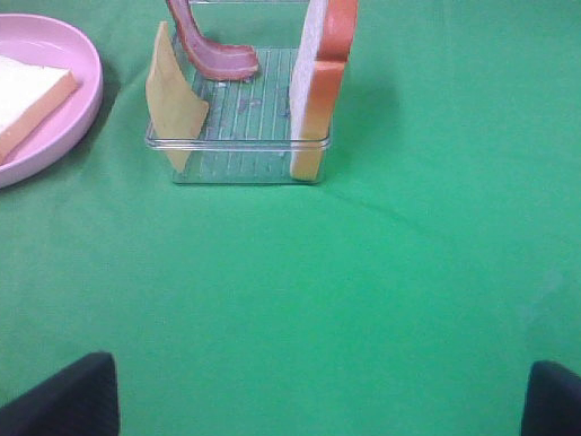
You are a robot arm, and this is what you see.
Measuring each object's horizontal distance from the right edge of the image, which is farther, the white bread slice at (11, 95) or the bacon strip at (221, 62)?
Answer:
the white bread slice
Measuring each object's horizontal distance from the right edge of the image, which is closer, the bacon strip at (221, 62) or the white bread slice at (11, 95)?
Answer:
the bacon strip
